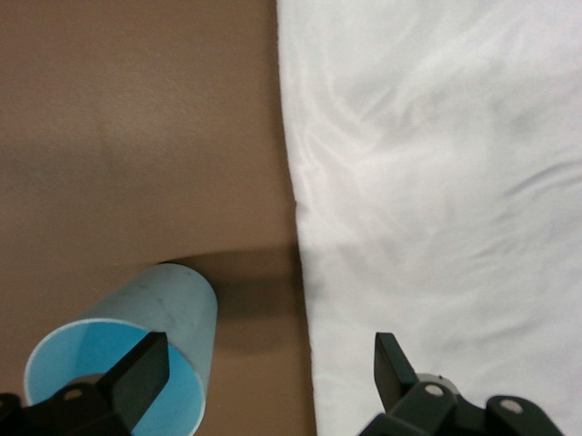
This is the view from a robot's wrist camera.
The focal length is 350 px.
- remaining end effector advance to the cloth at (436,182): 1.6 inches
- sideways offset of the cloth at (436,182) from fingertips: 3.5 inches right
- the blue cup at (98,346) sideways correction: 3.9 inches left
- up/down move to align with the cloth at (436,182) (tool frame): 3.2 inches up
